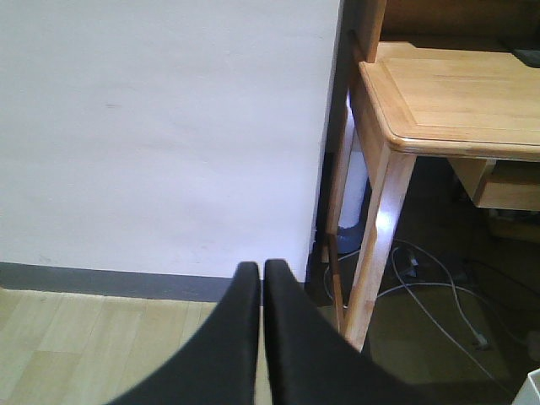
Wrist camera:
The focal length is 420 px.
<question>Find the distance between the spot at pixel (175, 296) and the camera. [m] A rough figure will do. Tell me briefly.</question>
<answer>Depth: 1.2 meters.</answer>
<question>Find the distance between the spot at pixel (405, 309) and the camera. [m] A rough figure will do. Tell me briefly.</question>
<answer>Depth: 1.3 meters.</answer>
<question>Find the distance between the spot at pixel (494, 248) and the camera. [m] A rough figure will do. Tell me briefly.</question>
<answer>Depth: 1.5 meters.</answer>
<question>Find the distance between the spot at pixel (481, 313) and the camera. [m] A rough figure will do. Tell me briefly.</question>
<answer>Depth: 1.2 meters.</answer>
<question>Find the distance between the spot at pixel (177, 168) and the camera. [m] A rough figure will do. Tell me briefly.</question>
<answer>Depth: 1.0 meters.</answer>
<question>The spot at pixel (179, 372): less than 0.1 meters from camera?</question>
<answer>yes</answer>
<question>How much is the distance from the spot at pixel (177, 168) to the spot at pixel (175, 296) in m? A rough figure will do. Tell me briefly.</question>
<answer>About 0.4 meters.</answer>
<question>quick q: the spot at pixel (234, 332) under 0.1 meters from the cam?</question>
<answer>yes</answer>
